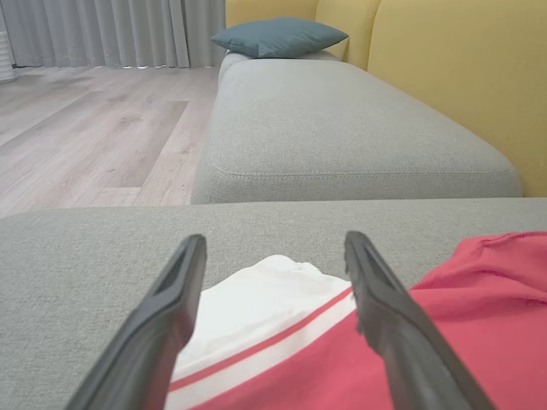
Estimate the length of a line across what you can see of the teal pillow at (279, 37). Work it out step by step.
Actual size ~ 64.3 cm
Endpoints: (212, 37), (346, 37)
Size in the image = 346 - 212 = 134 px
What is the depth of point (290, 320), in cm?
18.9
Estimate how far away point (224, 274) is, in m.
0.270
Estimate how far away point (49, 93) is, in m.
2.399
